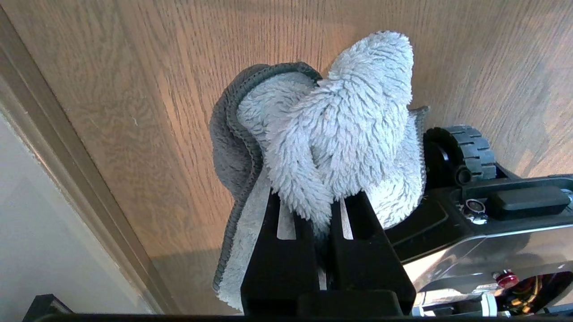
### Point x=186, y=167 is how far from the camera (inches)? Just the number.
19.5

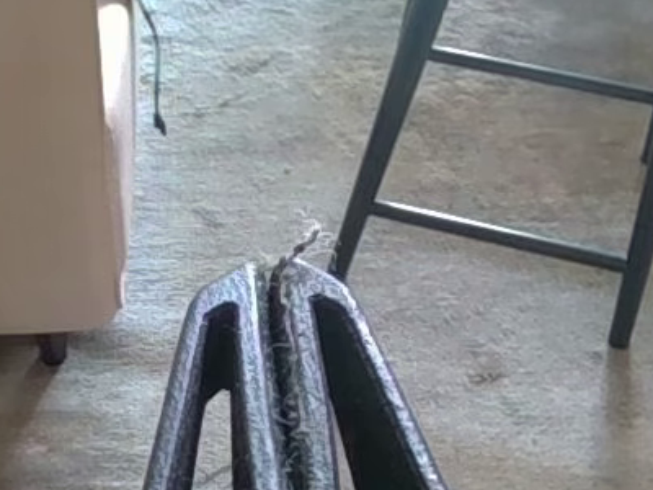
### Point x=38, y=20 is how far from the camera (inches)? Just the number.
33.5

